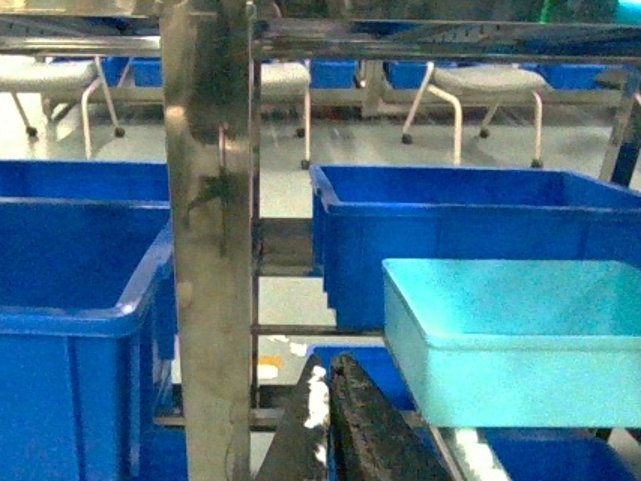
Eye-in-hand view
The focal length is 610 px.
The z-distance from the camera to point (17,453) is 43.3 cm.
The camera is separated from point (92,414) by 42.9 cm.
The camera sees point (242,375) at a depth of 31.8 cm.
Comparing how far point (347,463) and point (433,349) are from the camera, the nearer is point (347,463).
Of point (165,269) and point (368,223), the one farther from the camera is point (368,223).
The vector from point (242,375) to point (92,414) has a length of 17.6 cm.
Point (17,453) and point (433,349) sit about 36.3 cm from each other.
